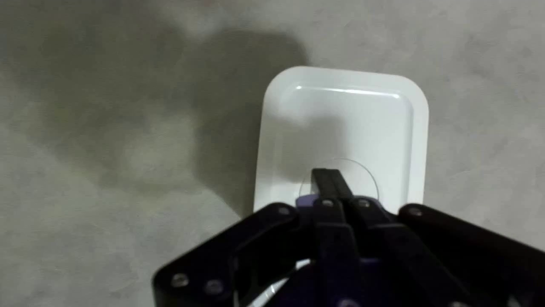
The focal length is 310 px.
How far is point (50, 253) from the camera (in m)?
0.336
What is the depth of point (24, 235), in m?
0.334
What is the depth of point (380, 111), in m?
0.195
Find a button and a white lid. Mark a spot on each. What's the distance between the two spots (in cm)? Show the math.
Button: pixel (362, 183), depth ≈ 19.6 cm
White lid: pixel (374, 124), depth ≈ 19.5 cm
Difference across the image ≈ 3.8 cm
Depth difference = 19.6 − 19.5 = 0.1 cm
Total distance = √(difference across the image² + depth difference²) = √(3.8² + 0.1²) = 3.8 cm
